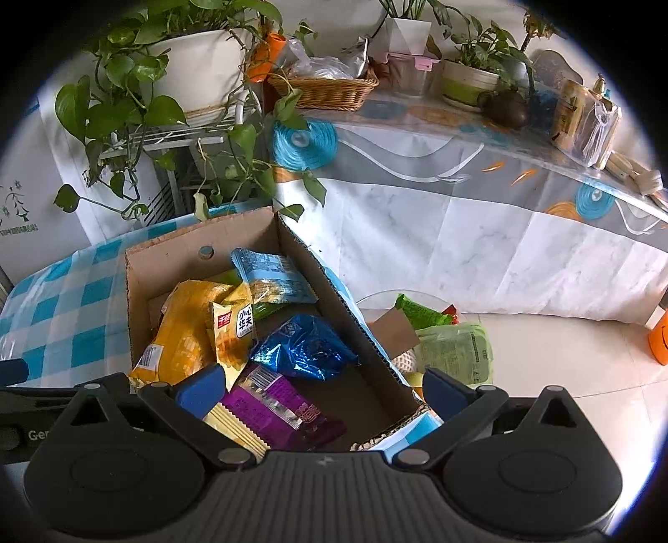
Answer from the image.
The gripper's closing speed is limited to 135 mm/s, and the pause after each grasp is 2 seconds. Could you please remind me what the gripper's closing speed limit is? The gripper's closing speed is limited to 135 mm/s.
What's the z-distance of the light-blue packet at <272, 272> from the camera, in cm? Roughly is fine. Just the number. 31
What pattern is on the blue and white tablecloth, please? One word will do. Checked
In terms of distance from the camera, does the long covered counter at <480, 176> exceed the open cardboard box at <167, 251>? Yes.
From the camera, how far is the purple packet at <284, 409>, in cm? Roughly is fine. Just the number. 22
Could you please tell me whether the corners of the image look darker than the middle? Yes, the corners are darkened, while the middle of the image is bright.
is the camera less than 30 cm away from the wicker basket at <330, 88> No.
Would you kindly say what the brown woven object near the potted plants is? It is a wicker basket.
